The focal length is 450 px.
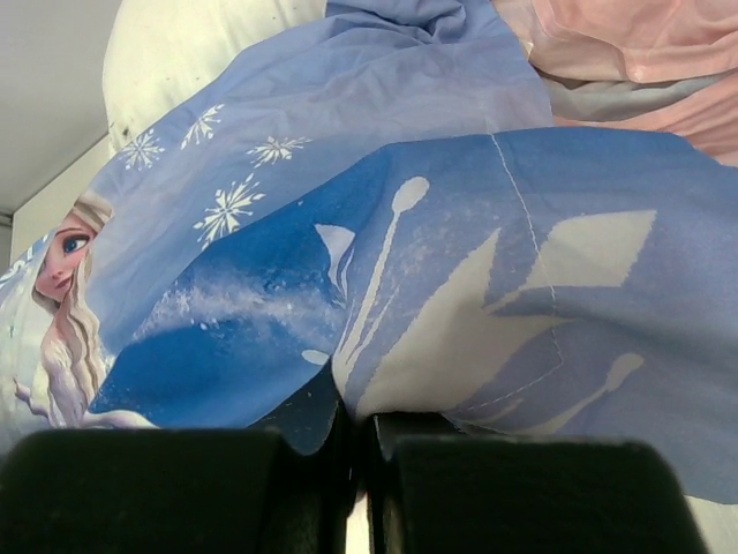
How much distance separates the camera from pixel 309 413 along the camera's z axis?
8.1cm

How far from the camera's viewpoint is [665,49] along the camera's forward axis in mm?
287

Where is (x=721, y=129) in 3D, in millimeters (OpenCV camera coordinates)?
(224, -96, 284)

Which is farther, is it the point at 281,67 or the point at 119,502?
the point at 281,67

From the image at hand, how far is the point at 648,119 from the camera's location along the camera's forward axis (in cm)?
29.7

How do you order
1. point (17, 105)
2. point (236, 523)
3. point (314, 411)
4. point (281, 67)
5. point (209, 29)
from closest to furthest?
1. point (236, 523)
2. point (314, 411)
3. point (281, 67)
4. point (209, 29)
5. point (17, 105)

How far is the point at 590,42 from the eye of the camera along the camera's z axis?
30.4 centimetres

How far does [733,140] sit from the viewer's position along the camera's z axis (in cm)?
28.2

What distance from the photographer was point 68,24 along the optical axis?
59.8 centimetres

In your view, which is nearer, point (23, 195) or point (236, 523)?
point (236, 523)

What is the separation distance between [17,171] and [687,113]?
101.0 centimetres

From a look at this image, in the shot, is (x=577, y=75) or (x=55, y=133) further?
(x=55, y=133)

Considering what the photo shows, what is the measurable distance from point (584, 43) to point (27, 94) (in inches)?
30.57

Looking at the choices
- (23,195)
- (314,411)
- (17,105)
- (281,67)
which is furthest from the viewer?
(23,195)

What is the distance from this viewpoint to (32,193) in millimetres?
884

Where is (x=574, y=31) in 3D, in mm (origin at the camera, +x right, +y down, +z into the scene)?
(142, -171, 307)

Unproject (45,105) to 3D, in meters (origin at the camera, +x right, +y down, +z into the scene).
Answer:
(-0.511, -0.277, 0.705)

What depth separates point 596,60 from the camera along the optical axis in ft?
1.010

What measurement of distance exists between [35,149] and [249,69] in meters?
0.720

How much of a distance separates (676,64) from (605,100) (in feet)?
0.141

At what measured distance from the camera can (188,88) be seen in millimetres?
383

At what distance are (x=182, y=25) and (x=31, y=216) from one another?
67.1cm

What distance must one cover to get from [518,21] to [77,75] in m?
0.655
